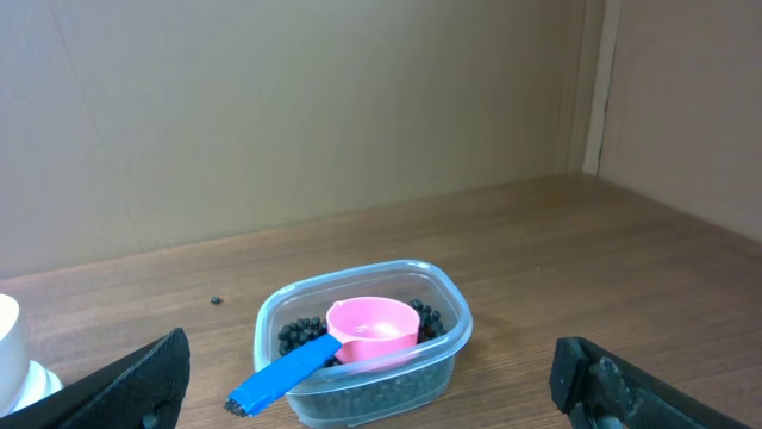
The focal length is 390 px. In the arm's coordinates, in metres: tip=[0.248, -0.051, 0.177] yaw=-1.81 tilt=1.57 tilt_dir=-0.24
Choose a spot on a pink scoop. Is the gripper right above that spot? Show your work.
Pink scoop: at (374, 322)
Going straight down, the gripper lands: below the picture
Offset right in the picture ≈ -0.018 m
Offset up in the picture ≈ 0.187 m
Picture right, in the arm's axes = (cos(yaw), sin(yaw)) = (cos(-1.81), sin(-1.81)) = (-0.237, -0.972)
Picture up, in the arm's axes = (-sin(yaw), cos(yaw)) = (0.972, -0.237)
Move = offset right × picture right + offset up × picture up = -0.018 × (-0.237, -0.972) + 0.187 × (0.972, -0.237) = (0.186, -0.027) m
Target = tip + move = (0.248, -0.051) + (0.186, -0.027) = (0.434, -0.078) m
Length of the move = √(0.186² + (-0.027)²) = 0.188 m
Lined up (within 0.02 m)? 0.188 ≥ 0.02, so no
